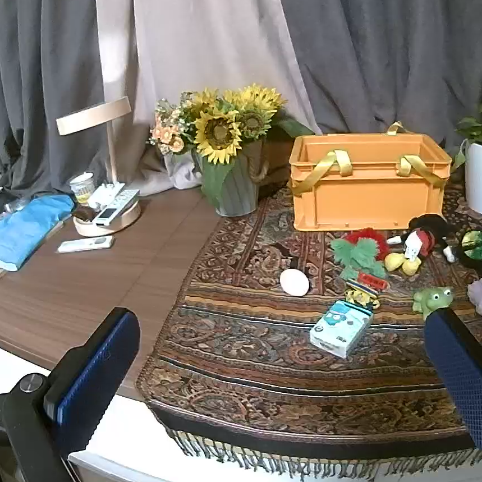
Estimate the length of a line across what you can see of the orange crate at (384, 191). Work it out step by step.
Actual size ≈ 28.5 cm
Edge pixels: (290, 183), (446, 180)
Size in pixels = √((446 - 290)² + (183 - 180)²) = 156 px
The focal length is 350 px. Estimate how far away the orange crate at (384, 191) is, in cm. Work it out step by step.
Distance = focal length · actual size / size in pixels = 350 · 28.5 / 156 = 63.9 cm
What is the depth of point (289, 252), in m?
0.614
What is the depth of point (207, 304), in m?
0.504
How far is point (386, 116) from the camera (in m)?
0.779
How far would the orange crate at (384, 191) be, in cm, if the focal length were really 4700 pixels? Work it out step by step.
Distance = focal length · actual size / size in pixels = 4700 · 28.5 / 156 = 858.7 cm
